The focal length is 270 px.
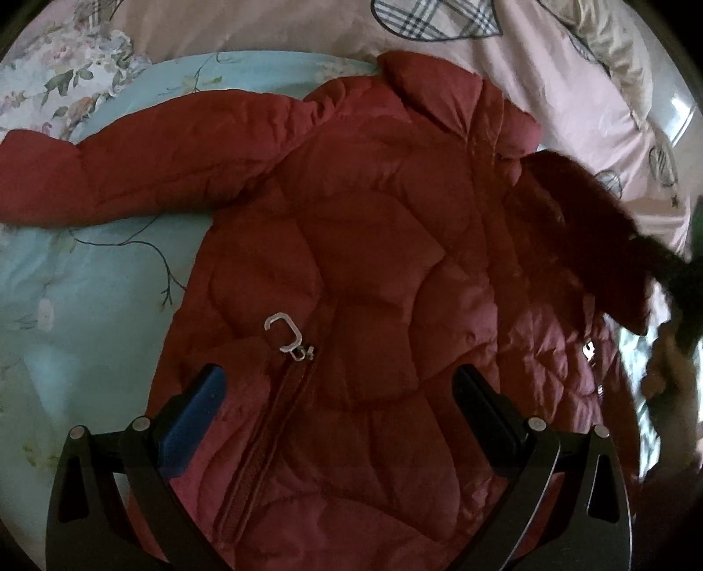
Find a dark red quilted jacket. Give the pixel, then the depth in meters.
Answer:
(364, 273), 0.179 meters

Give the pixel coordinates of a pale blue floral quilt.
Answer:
[88, 290]

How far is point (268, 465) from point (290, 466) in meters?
0.01

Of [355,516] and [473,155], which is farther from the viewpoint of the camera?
[473,155]

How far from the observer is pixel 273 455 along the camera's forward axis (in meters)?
0.12

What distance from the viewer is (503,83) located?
11.21 inches

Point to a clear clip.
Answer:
[286, 333]

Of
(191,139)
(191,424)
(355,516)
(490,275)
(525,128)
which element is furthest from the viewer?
(525,128)

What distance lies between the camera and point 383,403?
14.8cm

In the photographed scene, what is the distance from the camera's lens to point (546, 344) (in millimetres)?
193

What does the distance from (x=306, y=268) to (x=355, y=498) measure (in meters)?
0.15

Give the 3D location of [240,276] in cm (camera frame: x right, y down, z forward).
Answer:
(-6.2, -0.7, 16.4)

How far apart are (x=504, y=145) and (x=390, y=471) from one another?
1.280 feet

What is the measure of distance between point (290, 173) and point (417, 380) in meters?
0.17

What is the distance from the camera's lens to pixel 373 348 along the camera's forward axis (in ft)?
0.53

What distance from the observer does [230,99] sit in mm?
187

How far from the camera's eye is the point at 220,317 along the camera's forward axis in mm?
148

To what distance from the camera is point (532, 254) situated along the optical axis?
23.8cm

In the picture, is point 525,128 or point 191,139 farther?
point 525,128

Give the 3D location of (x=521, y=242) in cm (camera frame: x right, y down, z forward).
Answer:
(19.7, -4.9, 24.3)
